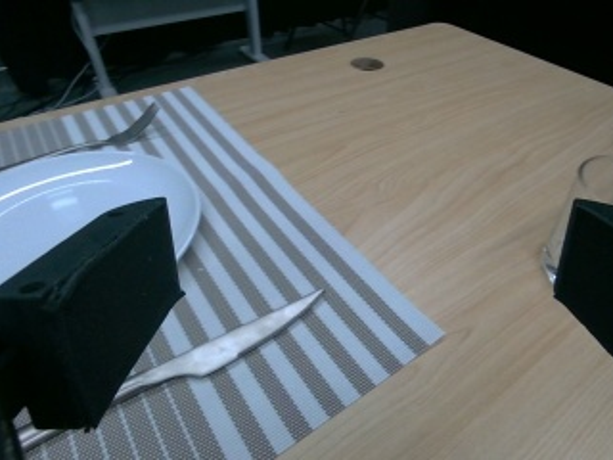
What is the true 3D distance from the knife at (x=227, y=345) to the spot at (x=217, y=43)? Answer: ~247.2 cm
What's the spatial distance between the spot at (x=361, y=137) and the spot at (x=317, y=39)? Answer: Approximately 227.6 cm.
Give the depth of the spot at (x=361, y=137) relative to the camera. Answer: Maybe 45.5 cm.
